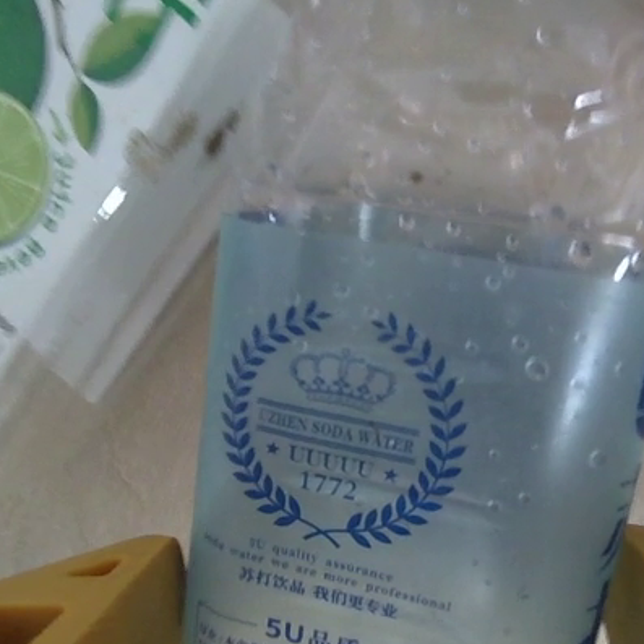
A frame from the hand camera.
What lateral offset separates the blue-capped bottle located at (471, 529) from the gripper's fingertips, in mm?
Right: 9 mm
